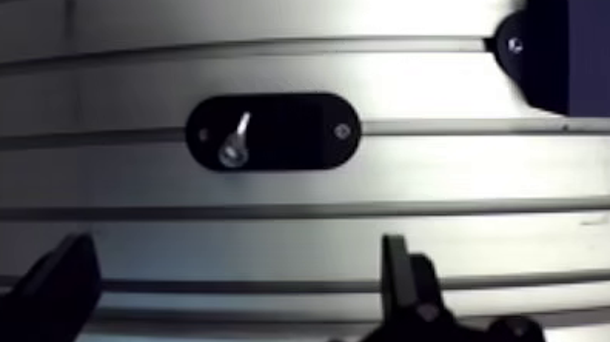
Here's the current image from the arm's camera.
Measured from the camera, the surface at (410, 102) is 0.346 m away.
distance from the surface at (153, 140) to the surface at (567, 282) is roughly 0.286 m
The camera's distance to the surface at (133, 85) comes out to 0.356 m.
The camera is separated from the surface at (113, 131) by 0.364 m.
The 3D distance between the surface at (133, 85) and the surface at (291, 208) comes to 0.126 m.
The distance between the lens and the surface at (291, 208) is 0.367 m.
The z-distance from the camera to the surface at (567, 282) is 0.362 m.
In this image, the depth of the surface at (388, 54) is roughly 0.342 m.
